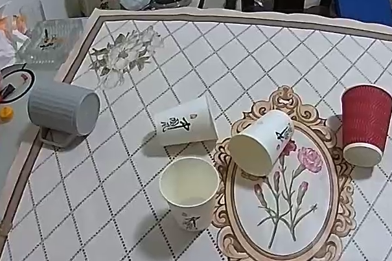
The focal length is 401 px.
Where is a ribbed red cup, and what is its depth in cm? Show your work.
Pixel: (365, 124)
Edges: (340, 125), (389, 127)
Apparent span = √((389 − 340)² + (127 − 125)²) = 49 px
Physical span ≈ 7.4 cm
Depth = focal length × physical span ÷ apparent span = 401 × 7.4 ÷ 49 = 60.6 cm
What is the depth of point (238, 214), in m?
0.56
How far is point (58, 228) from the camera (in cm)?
53.1
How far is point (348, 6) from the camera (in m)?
1.70
